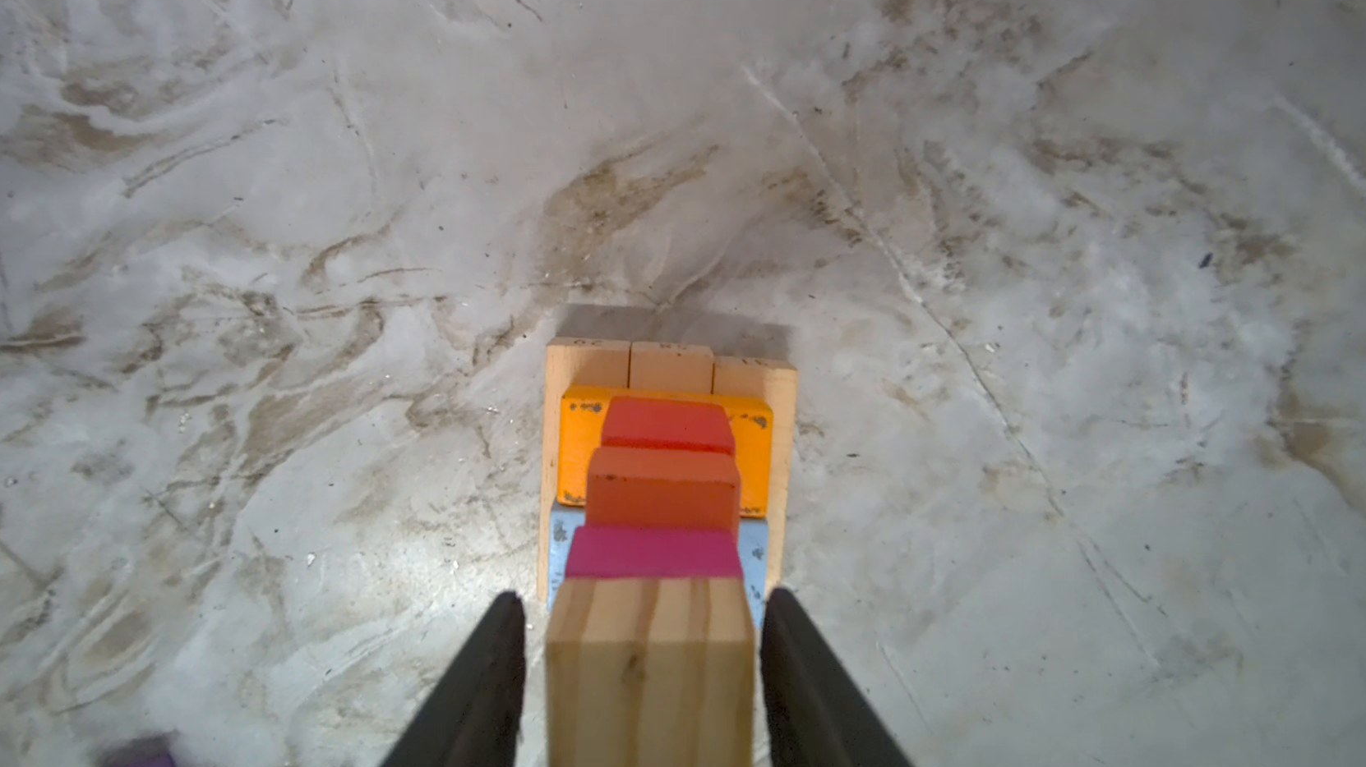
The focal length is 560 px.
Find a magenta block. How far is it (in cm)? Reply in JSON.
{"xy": [653, 554], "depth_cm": 9.4}
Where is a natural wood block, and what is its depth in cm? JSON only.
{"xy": [649, 677], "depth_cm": 7.5}
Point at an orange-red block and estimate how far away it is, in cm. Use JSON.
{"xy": [662, 495], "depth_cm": 10.4}
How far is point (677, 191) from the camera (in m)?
0.17
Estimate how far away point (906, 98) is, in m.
0.17
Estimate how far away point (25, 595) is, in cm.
19.0
